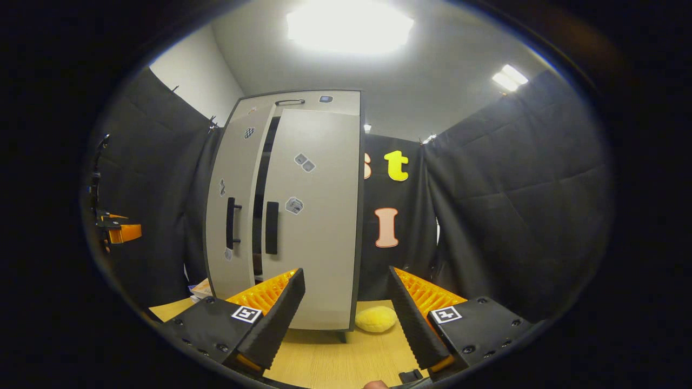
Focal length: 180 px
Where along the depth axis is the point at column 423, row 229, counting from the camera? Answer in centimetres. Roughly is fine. 118cm
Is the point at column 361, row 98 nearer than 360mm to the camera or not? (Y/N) N
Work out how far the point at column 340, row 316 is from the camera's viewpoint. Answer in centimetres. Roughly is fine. 45cm
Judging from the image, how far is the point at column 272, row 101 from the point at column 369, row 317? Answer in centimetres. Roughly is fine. 111cm
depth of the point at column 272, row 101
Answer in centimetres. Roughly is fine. 57cm
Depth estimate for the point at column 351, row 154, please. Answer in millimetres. 511mm
